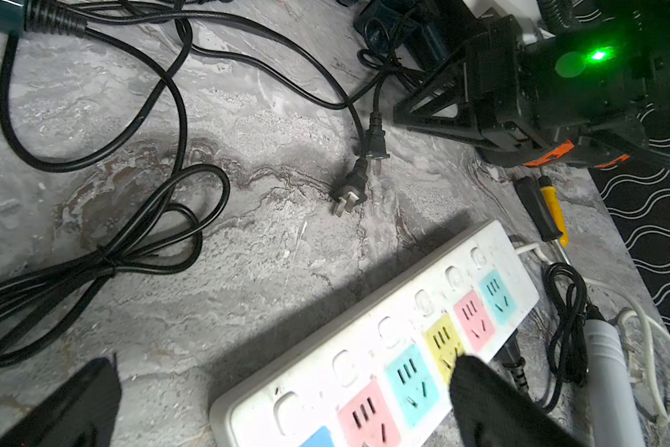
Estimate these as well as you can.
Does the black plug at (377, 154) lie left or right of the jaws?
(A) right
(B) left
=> A
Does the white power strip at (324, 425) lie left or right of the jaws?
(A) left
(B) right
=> B
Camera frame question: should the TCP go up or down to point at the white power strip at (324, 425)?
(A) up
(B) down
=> B
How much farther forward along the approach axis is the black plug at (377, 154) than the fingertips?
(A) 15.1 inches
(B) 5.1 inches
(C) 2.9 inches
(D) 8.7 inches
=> D
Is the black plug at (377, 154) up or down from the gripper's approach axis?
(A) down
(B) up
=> A
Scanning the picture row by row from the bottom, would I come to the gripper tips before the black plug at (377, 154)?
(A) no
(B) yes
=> B
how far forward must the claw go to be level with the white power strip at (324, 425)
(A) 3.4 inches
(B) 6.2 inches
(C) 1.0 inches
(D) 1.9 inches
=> D
